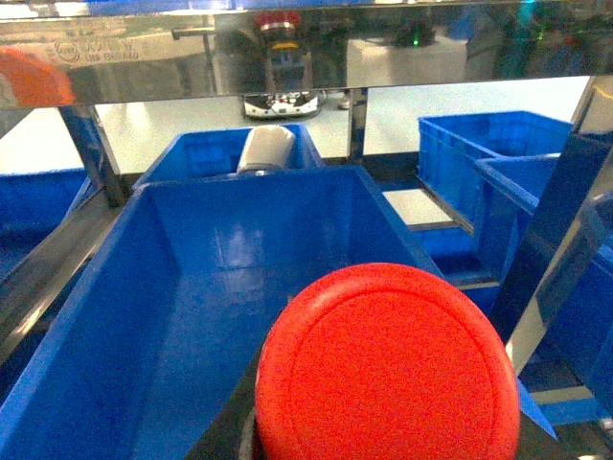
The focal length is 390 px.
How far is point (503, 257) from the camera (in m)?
0.616
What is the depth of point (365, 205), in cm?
57.4
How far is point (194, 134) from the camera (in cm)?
101.2
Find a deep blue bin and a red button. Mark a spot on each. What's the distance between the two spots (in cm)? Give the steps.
Deep blue bin: pixel (205, 153), depth ≈ 103.1 cm
Red button: pixel (384, 364), depth ≈ 6.2 cm
Gap across the image ≈ 38.8 cm
Depth gap = 103.1 − 6.2 = 96.9 cm
Total distance = √(gap across the image² + depth gap²) = √(38.8² + 96.9²) = 104.4 cm
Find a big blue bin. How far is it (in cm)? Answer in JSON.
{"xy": [151, 340], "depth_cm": 52.2}
